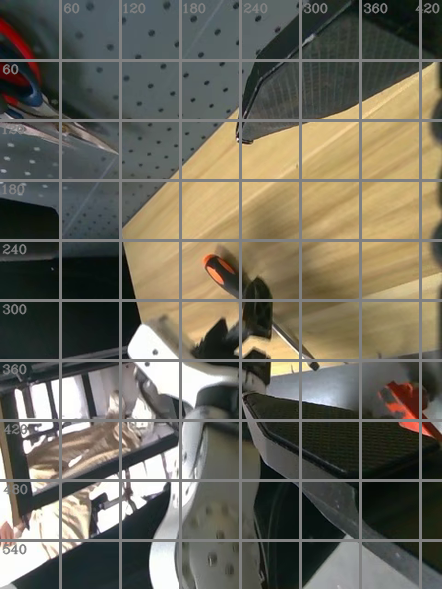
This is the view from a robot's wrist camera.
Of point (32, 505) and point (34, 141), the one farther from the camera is point (32, 505).
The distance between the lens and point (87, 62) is 27.9 cm.
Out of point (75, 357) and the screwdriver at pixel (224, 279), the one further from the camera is point (75, 357).
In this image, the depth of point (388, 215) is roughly 28.2 cm.
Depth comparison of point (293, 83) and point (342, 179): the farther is point (342, 179).
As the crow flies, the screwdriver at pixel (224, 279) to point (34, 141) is 23.5 cm.
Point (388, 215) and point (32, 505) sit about 111.6 cm from each other.
